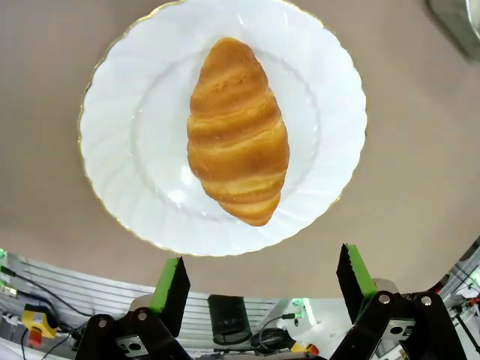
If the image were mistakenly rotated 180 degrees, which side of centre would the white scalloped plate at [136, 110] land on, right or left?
right
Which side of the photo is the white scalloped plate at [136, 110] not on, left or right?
right
